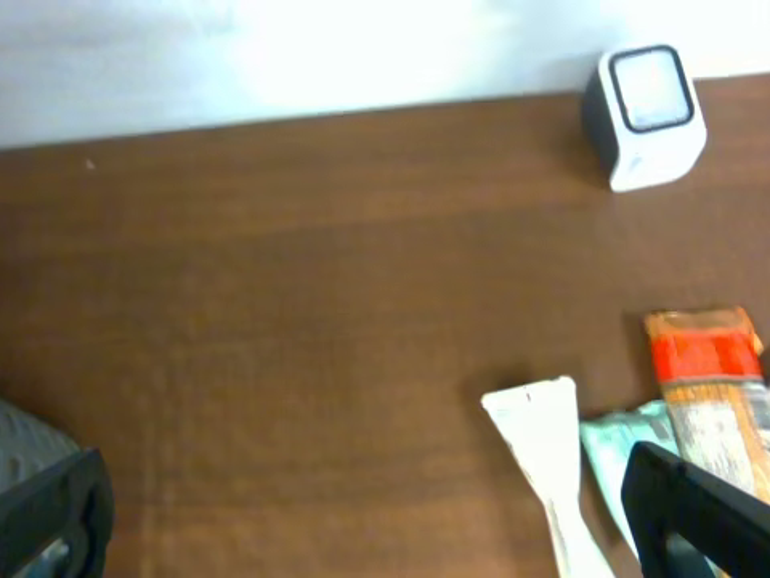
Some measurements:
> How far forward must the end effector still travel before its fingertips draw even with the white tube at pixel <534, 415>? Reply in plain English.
27.3 centimetres along the approach axis.
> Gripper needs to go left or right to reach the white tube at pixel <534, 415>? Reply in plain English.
Right, as far as I can tell.
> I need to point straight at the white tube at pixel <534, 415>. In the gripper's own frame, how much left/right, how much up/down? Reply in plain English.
Move the gripper 13.7 centimetres right and 21.2 centimetres down.
